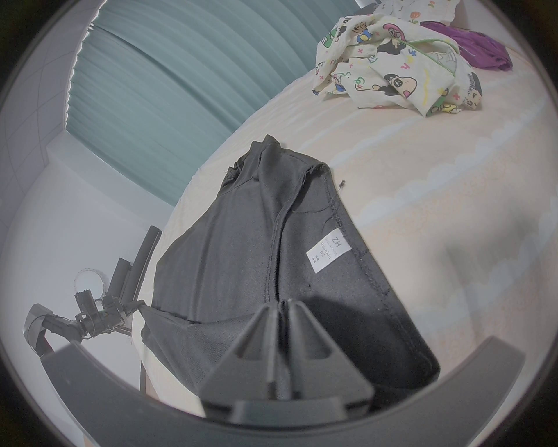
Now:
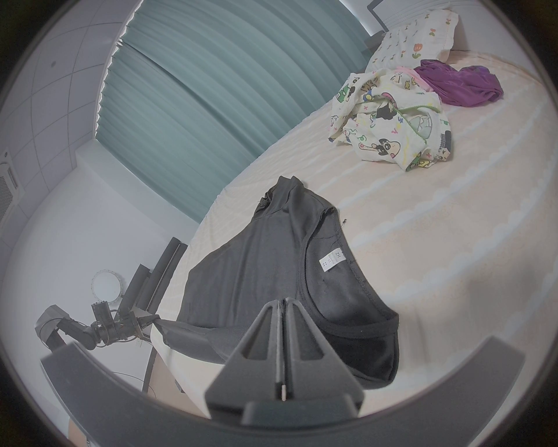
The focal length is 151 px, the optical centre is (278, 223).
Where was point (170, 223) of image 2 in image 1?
[148, 211]
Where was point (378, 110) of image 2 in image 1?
[379, 47]
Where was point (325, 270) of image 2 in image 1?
[317, 269]
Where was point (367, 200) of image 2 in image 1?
[376, 152]
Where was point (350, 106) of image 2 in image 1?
[340, 48]
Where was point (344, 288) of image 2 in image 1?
[352, 304]
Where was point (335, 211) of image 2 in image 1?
[327, 170]
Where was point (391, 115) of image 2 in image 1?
[397, 50]
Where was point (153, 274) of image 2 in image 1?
[133, 267]
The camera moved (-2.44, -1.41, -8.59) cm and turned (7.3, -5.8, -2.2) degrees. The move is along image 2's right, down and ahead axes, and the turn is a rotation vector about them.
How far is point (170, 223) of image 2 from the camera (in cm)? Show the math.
Match in image 1: (148, 211)
Lens distortion: too large to triangulate
Depth by eye ≈ 216.1 cm
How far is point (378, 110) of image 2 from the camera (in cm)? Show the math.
Match in image 1: (379, 47)
Lens distortion: too large to triangulate
Depth by eye ≈ 19.3 cm
